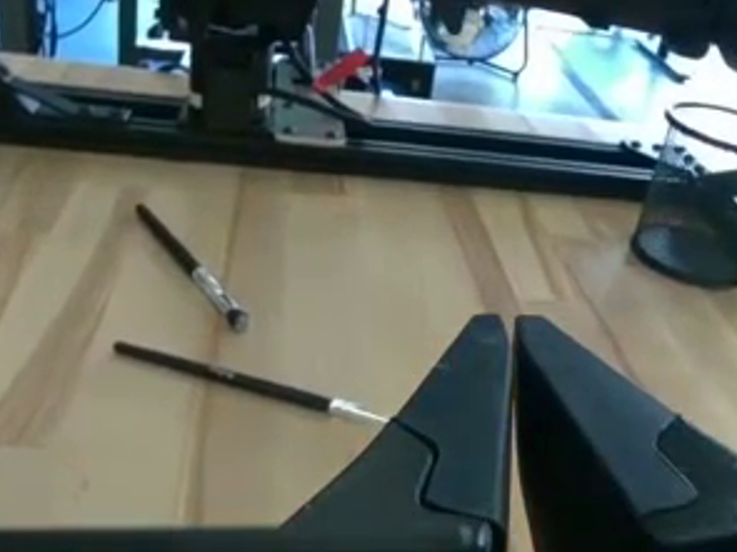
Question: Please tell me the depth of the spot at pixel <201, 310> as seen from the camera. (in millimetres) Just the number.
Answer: 422

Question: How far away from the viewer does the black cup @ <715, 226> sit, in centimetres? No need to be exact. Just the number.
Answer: 50

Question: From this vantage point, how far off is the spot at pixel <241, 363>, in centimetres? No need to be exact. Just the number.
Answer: 39

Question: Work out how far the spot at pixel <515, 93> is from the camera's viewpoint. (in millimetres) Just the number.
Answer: 3344

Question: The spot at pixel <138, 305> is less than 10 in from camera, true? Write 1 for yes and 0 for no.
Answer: 0

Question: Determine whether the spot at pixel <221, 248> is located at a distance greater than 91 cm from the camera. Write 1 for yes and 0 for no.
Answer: 0

